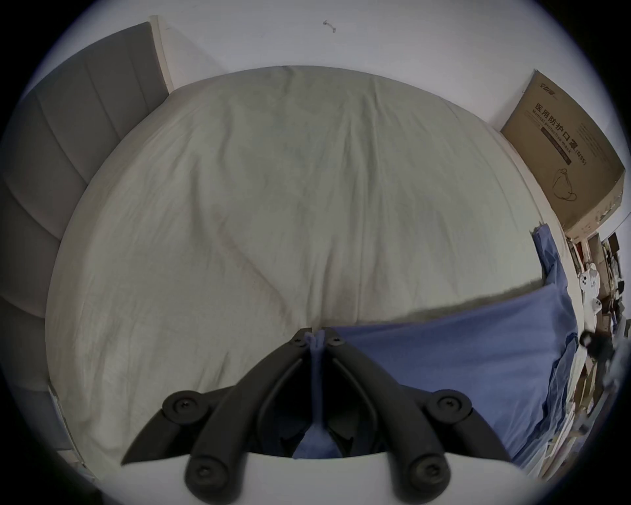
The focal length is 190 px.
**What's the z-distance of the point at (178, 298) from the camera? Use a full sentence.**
The point at (178, 298) is at a depth of 122 mm.

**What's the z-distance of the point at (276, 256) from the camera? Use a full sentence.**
The point at (276, 256) is at a depth of 141 mm.

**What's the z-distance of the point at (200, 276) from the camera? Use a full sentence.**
The point at (200, 276) is at a depth of 130 mm.

